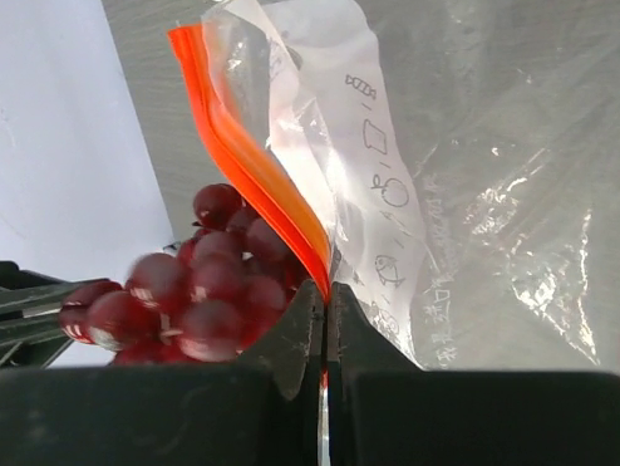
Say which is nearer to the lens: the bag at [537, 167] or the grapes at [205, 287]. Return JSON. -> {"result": "grapes"}
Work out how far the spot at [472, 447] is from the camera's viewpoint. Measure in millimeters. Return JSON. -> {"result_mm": 31}
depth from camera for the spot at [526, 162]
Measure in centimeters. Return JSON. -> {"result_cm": 28.9}
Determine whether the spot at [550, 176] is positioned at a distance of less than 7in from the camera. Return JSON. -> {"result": false}
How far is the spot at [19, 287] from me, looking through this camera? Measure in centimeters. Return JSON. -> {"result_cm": 26.0}
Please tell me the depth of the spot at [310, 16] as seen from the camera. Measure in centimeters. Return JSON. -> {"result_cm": 33.2}
